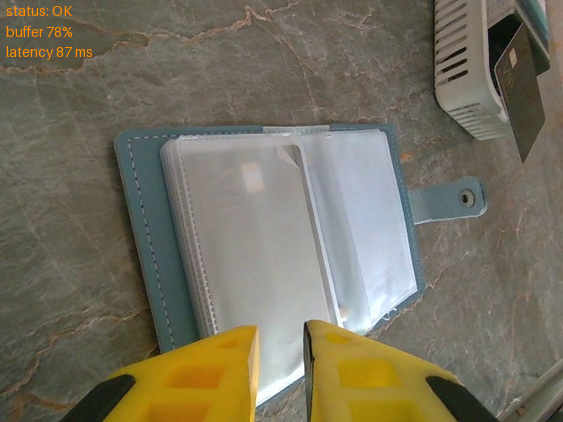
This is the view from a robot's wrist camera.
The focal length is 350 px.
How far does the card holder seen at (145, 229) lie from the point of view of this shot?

10.6 cm

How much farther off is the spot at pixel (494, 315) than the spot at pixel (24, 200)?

18.9 cm

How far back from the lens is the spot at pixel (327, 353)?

7.2 cm

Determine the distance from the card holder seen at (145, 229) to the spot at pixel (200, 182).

2.2 cm

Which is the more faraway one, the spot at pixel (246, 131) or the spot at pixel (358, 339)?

the spot at pixel (246, 131)

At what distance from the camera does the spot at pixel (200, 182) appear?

11.3 cm

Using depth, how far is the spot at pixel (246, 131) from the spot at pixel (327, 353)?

9.1 cm

